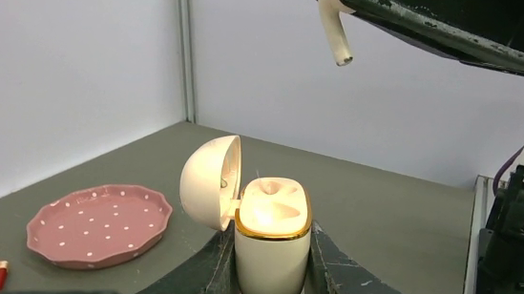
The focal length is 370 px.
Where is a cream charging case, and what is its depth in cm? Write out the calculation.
Position in the image: (270, 213)
Opposite edges: (205, 143), (303, 286)
Size in the image = √((303 − 205)² + (286 − 143)²) = 173 px
Physical size ≈ 5.2 cm
Depth = focal length × physical size / size in the image = 370 × 5.2 / 173 = 11.1 cm
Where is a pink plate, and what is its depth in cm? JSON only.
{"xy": [98, 227], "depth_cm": 54.2}
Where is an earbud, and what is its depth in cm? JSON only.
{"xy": [329, 6], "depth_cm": 12.2}
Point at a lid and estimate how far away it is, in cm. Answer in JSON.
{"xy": [211, 171], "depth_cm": 10.2}
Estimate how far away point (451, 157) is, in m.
0.754
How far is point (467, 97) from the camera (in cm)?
69.9
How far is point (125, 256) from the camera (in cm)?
48.5
